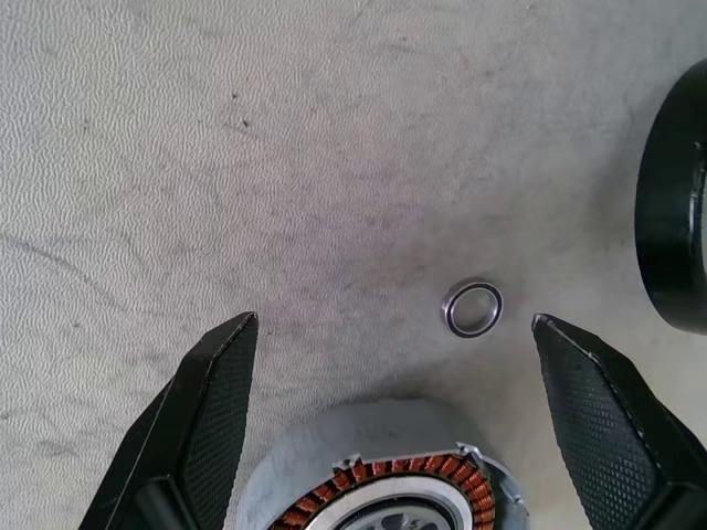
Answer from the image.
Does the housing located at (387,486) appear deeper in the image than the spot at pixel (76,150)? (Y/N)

Y

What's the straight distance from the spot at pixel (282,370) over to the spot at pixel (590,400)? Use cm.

7.8

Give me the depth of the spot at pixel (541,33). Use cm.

11.2

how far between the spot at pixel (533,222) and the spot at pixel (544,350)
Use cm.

4.7

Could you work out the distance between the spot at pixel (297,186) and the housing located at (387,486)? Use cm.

8.4

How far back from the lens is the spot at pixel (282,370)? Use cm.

12.4

